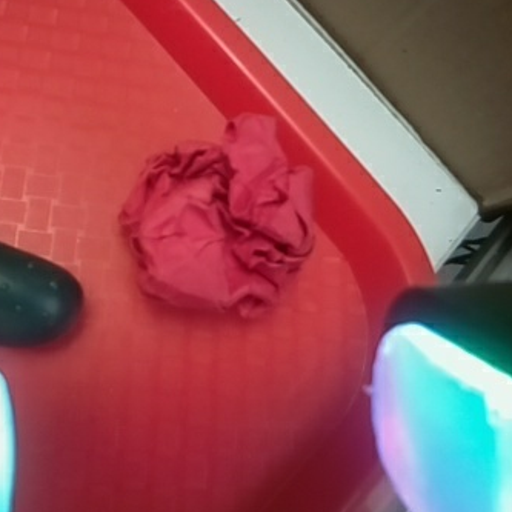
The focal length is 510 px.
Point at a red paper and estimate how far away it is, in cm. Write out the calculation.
Location: (216, 217)
Edges: (140, 265), (311, 186)
Size in pixels = √((311 - 140)² + (265 - 186)²) = 188 px
True size ≈ 4.8 cm
Distance = focal length · true size / size in pixels = 510 · 4.8 / 188 = 13.0 cm
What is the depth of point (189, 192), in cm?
12.8
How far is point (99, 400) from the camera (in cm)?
13.9
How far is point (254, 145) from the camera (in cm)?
12.7
